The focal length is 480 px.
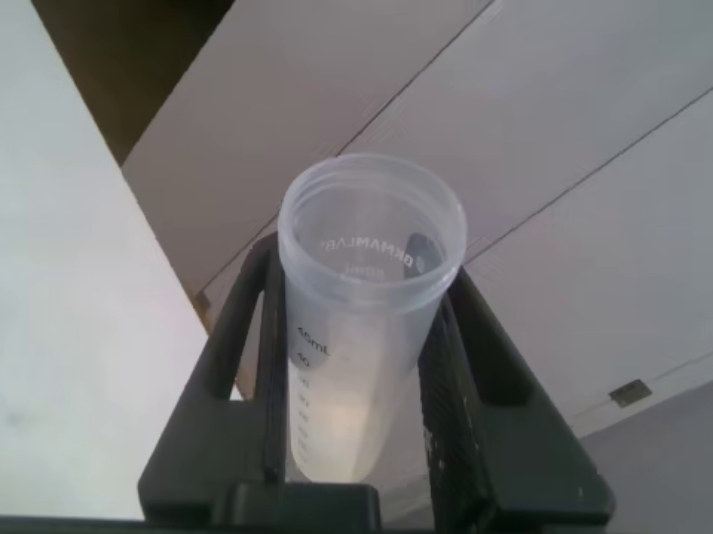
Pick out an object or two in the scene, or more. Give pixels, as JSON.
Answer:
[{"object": "clear plastic tube", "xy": [360, 321]}]

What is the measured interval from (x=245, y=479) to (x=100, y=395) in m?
0.29

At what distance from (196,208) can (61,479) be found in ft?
3.64

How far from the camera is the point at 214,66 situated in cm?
110.8

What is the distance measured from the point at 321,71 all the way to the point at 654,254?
2.437 ft

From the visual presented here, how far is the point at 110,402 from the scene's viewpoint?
11.95 inches

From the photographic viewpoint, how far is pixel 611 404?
68.4 cm

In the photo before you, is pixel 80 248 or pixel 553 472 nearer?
pixel 553 472

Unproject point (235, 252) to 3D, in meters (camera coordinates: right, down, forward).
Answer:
(-0.345, -0.040, 1.342)

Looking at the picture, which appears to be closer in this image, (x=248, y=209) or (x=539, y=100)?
(x=539, y=100)

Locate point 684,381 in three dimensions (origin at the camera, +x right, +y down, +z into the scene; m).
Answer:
(0.415, 0.147, 0.653)

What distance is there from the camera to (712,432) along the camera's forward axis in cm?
77.6

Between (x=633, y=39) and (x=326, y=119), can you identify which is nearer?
(x=633, y=39)

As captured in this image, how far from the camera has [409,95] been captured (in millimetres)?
1088

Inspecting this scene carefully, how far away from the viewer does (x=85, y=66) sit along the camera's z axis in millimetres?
1825

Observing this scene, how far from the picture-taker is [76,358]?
0.997 ft

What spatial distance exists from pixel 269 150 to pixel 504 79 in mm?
551

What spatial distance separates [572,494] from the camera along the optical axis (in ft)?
0.22
